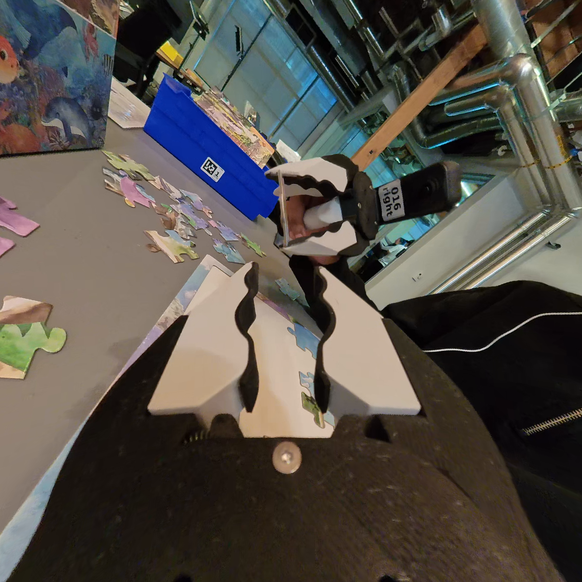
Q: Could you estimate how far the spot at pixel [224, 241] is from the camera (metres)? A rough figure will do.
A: approx. 0.38 metres
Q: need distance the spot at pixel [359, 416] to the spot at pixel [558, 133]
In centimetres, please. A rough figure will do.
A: approx. 323 centimetres
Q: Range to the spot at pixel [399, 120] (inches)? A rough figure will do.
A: approx. 102 inches
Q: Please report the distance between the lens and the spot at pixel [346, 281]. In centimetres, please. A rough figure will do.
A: approx. 39 centimetres
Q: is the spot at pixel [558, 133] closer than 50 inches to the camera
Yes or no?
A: no
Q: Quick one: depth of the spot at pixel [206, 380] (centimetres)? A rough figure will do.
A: approx. 7 centimetres
